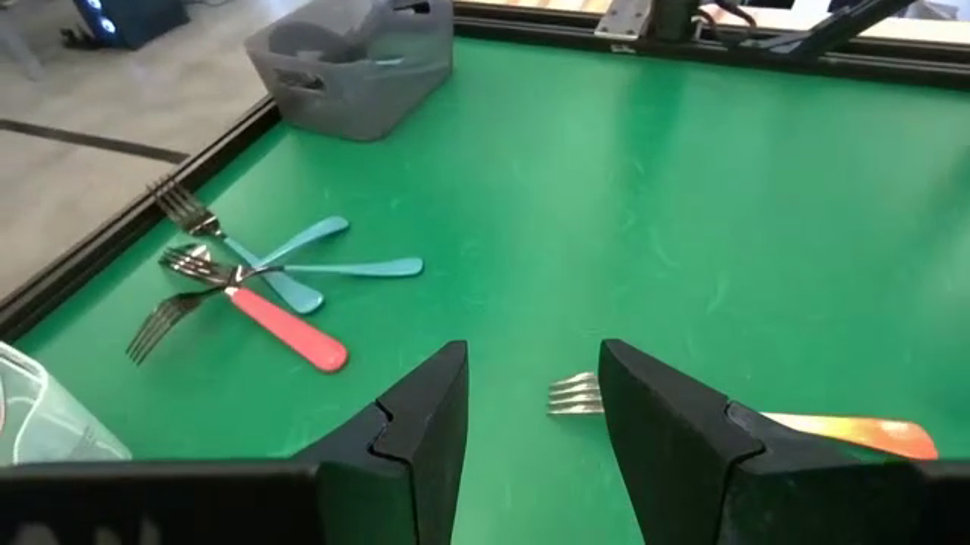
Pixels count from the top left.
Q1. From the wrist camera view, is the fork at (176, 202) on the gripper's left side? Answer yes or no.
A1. Yes.

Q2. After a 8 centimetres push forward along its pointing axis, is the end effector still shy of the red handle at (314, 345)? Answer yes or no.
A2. Yes.

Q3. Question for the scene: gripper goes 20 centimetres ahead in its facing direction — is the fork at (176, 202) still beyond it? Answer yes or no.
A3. Yes.

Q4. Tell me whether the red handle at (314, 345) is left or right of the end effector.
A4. Left.

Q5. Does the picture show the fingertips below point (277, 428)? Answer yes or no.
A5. No.

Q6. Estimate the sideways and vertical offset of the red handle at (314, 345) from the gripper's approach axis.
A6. Left by 12.1 centimetres / down by 9.1 centimetres.

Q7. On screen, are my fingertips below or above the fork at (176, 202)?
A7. Below.

